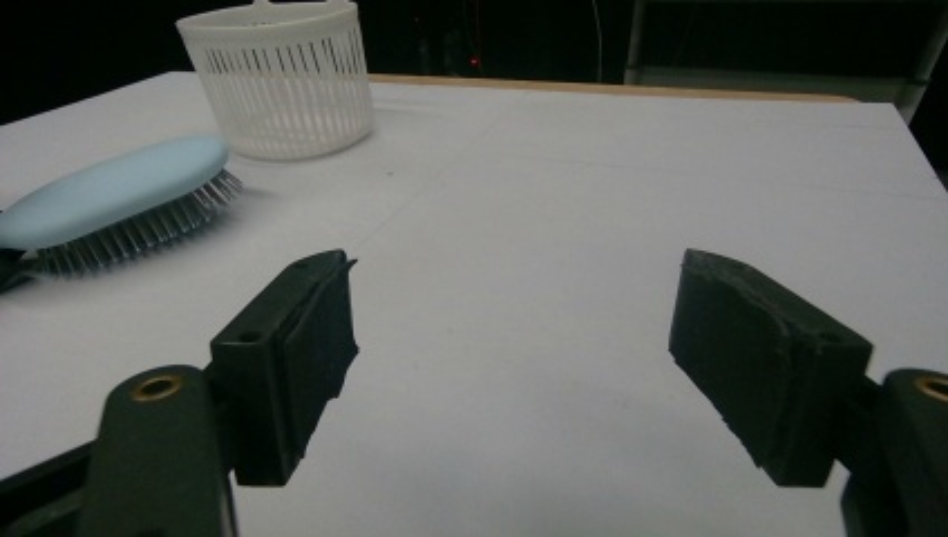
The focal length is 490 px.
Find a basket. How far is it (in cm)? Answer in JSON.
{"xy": [278, 57], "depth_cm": 31.4}
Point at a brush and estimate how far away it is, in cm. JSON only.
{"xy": [130, 204], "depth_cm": 24.9}
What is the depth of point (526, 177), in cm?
31.0
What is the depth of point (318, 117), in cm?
34.7
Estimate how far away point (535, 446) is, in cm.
15.6
